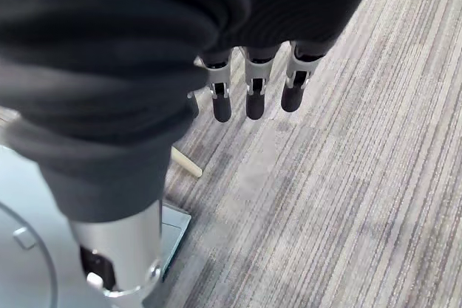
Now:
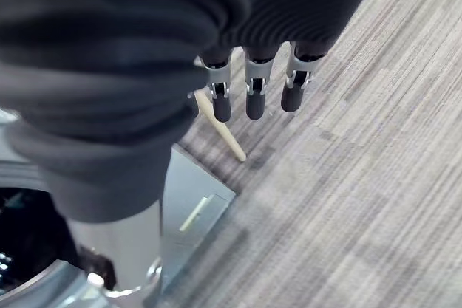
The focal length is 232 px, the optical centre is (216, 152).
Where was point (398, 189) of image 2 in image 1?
[377, 167]
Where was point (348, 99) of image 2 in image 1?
hidden
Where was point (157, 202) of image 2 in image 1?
on the gripper
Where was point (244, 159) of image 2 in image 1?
[200, 174]
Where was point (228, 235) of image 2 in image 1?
[190, 273]
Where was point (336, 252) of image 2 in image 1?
[322, 266]
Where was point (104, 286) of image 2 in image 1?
on the gripper
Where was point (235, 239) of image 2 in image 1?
[198, 276]
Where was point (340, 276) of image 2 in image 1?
[333, 300]
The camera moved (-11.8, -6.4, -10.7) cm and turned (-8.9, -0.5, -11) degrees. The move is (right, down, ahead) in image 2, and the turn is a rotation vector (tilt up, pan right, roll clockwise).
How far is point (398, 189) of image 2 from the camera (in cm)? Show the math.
Match in image 1: (377, 167)
Lens distortion: small
Without the rotation = (377, 167) rotated by (8.9, 0.5, 11) degrees = (376, 162)
Shift in y = 162 - 189 = -27 px
Pixels from centre = 162 - 152 = 10 px
Depth = (focal length * move down - pixels from centre * move ahead) / shift = (232 * (-6.4) - 10 * (-10.7)) / (-27) = (-1484.8 - (-107)) / (-27) = -1377.8 / (-27) = 51.0 cm
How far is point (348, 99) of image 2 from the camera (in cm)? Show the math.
Match in image 1: hidden, so can't triangulate
Depth by eye ≈ 64.9 cm
